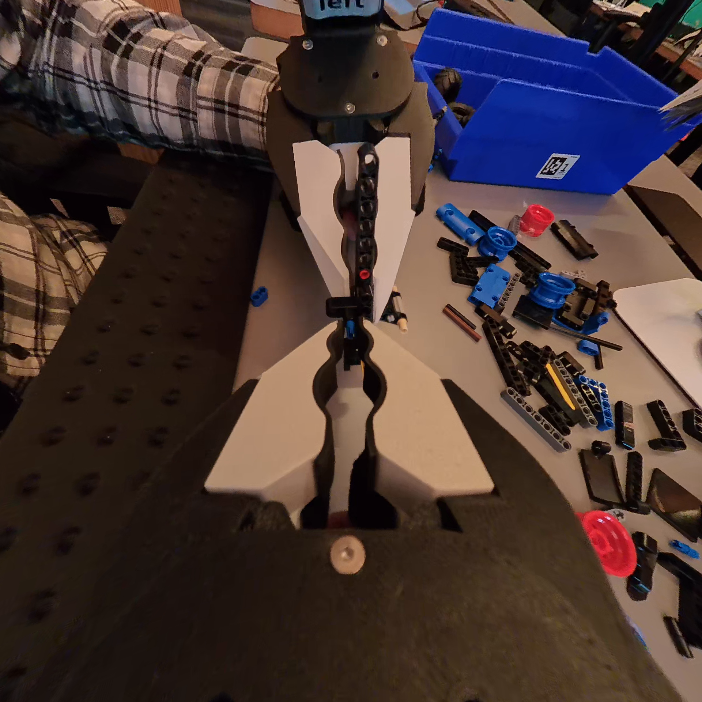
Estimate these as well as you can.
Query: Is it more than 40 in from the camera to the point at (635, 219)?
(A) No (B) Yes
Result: A
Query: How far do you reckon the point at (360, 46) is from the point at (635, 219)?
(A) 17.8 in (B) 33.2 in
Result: A
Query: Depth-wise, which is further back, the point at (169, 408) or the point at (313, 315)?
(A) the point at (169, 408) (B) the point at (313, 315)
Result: B
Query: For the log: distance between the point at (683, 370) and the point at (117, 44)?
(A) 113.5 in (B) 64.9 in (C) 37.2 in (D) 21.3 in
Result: D
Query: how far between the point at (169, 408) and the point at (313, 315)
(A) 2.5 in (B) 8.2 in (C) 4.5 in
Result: C
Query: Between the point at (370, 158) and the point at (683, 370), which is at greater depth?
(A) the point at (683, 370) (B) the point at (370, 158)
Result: A
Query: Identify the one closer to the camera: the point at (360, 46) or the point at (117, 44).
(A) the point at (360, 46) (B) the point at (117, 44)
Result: A
